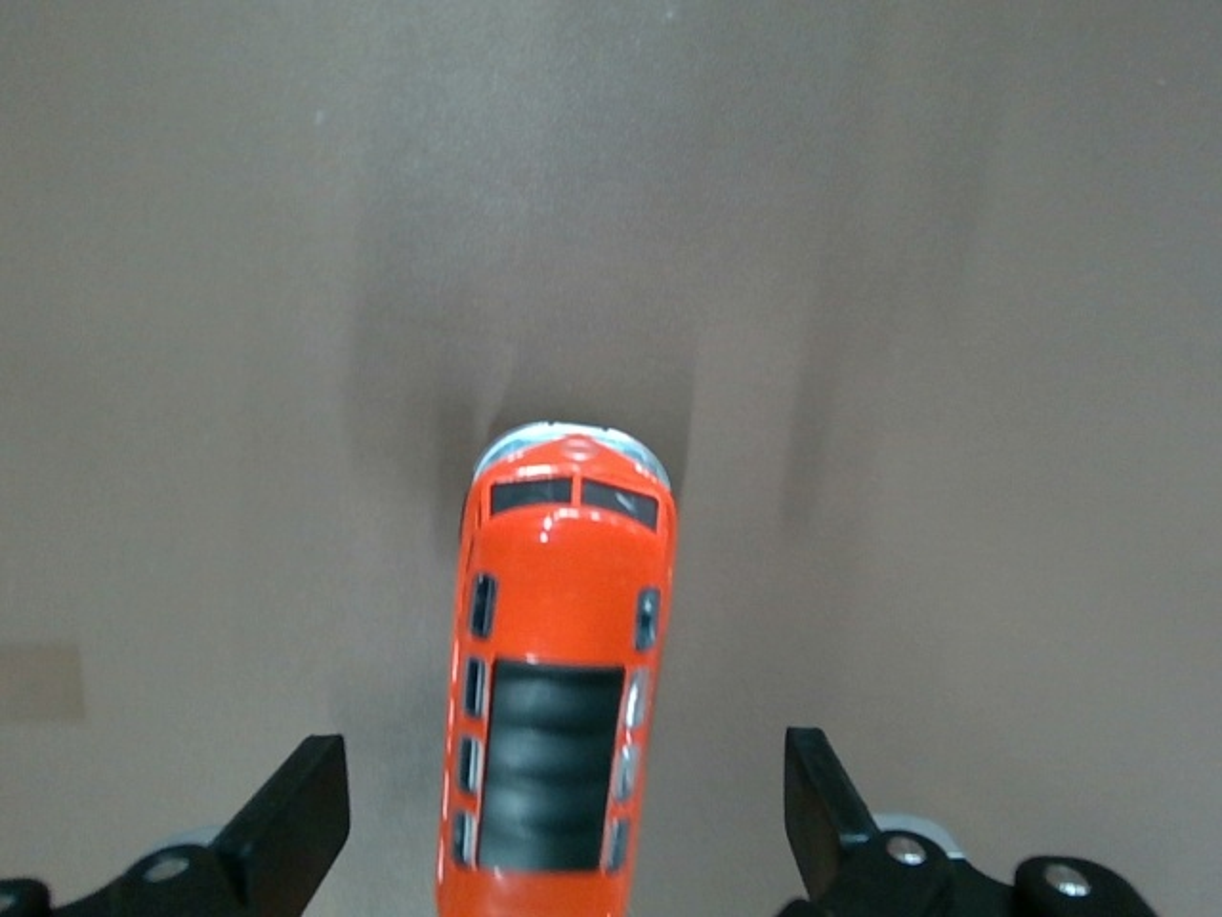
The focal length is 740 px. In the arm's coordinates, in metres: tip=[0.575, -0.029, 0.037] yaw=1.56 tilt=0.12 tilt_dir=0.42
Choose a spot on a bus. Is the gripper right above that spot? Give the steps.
Bus: pixel (558, 688)
Going straight down, the gripper lands at: (570, 746)
Gap right in the image ≈ -0.002 m
Gap up in the image ≈ 0.018 m
Image right, in the arm's axes = (cos(yaw), sin(yaw)) = (cos(1.56), sin(1.56)) = (0.011, 1.000)
Image up, in the arm's axes = (-sin(yaw), cos(yaw)) = (-1.000, 0.011)
Move = gap right × image right + gap up × image up = -0.002 × (0.011, 1.000) + 0.018 × (-1.000, 0.011) = (-0.018, -0.002) m
Goal = tip + move = (0.575, -0.029) + (-0.018, -0.002) = (0.557, -0.031) m
Length of the move = √((-0.018)² + (-0.002)²) = 0.018 m
Lined up (within 0.02 m)? 0.018 < 0.02, so yes
